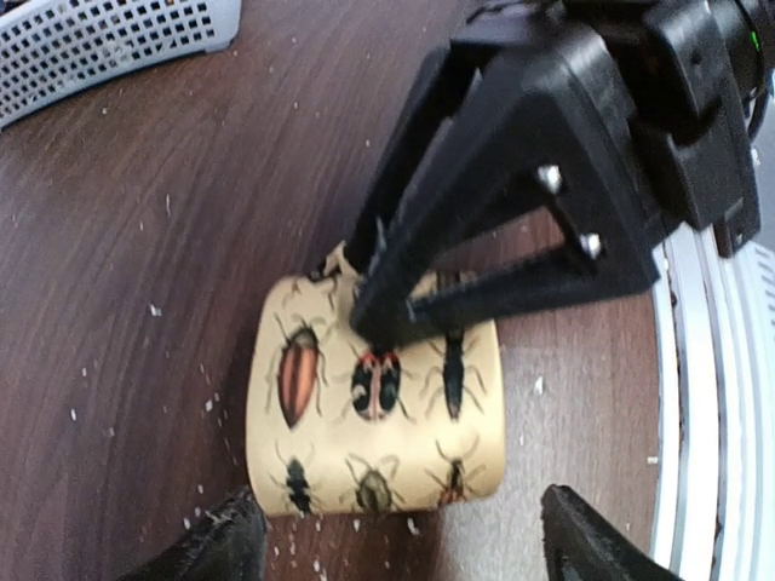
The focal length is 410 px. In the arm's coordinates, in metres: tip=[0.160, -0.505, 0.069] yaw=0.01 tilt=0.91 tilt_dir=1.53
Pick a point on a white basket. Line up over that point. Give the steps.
White basket: at (116, 42)
Where the gripper would land: (401, 509)
Error right in the picture ≈ -0.212 m
Error up in the picture ≈ 0.272 m
Picture right, in the arm's axes = (cos(yaw), sin(yaw)) = (cos(0.01), sin(0.01)) = (1.000, 0.010)
Picture up, in the arm's axes = (-sin(yaw), cos(yaw)) = (-0.010, 1.000)
Move = error right * picture right + error up * picture up = -0.212 * (1.000, 0.010) + 0.272 * (-0.010, 1.000) = (-0.215, 0.270) m
New position = tip + move = (0.160, -0.505) + (-0.215, 0.270) = (-0.055, -0.235) m
Length of the move = sqrt((-0.215)^2 + 0.270^2) = 0.345 m
Lined up before moving (within 0.02 m)? 0.345 >= 0.02, so no
